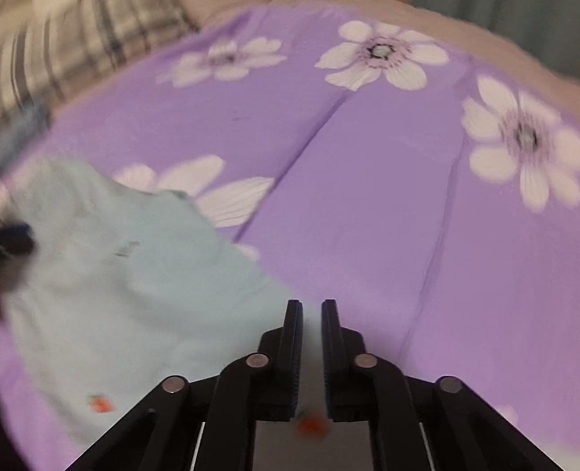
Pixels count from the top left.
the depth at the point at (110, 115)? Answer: About 39.4 centimeters.
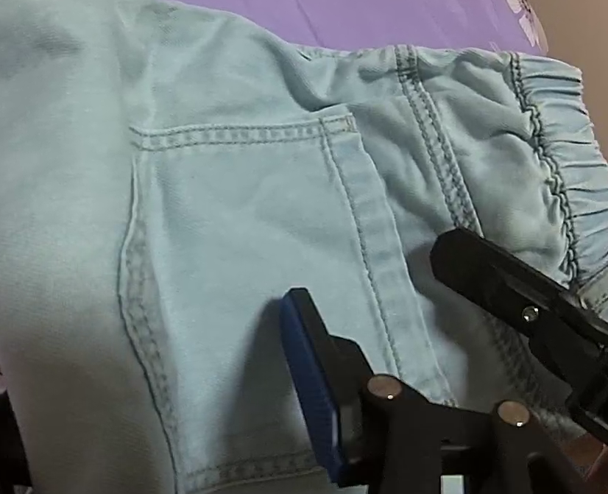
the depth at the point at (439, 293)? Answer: About 14.8 centimeters.
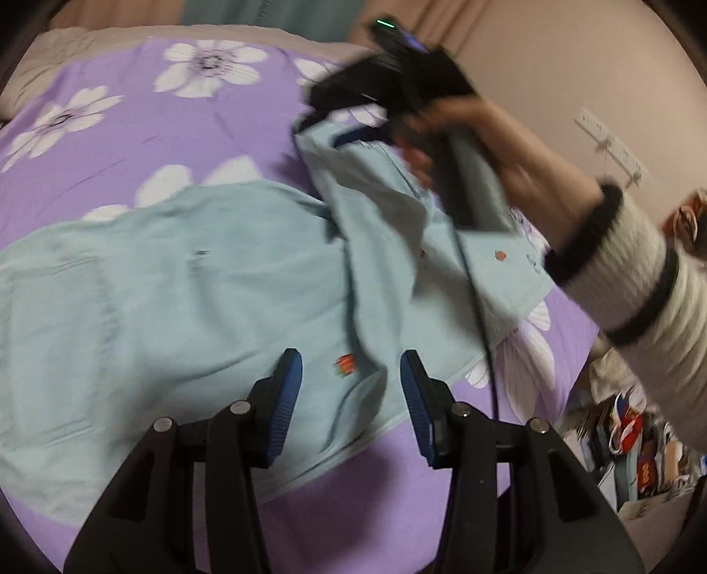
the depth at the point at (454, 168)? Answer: About 16.1 centimeters.
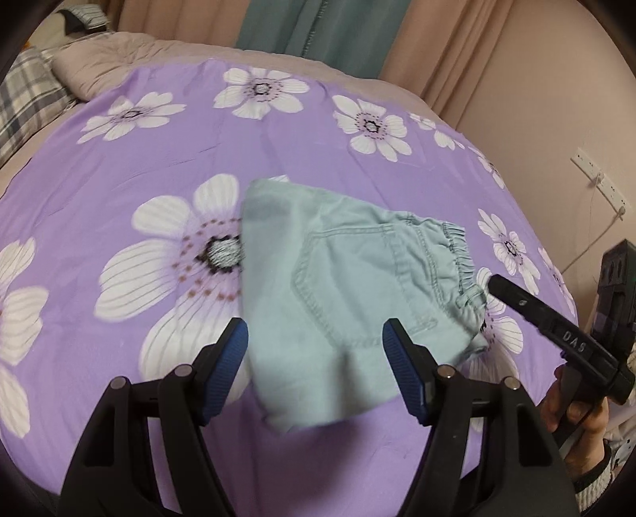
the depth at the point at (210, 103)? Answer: About 43.7 centimeters.
